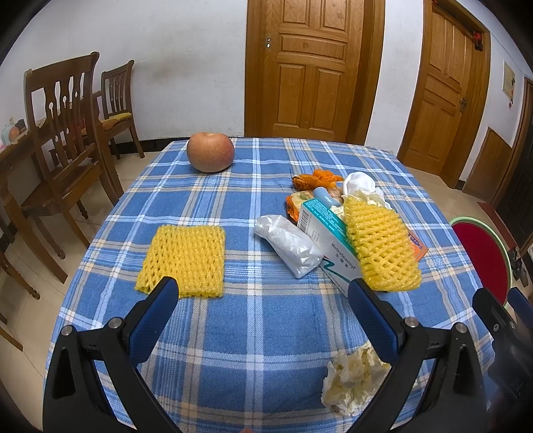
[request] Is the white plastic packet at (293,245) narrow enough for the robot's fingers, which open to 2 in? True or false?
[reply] true
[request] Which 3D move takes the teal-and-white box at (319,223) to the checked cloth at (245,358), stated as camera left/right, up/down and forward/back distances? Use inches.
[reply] left: 2.5, down: 4.0, back: 1.8
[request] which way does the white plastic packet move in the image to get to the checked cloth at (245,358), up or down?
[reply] down
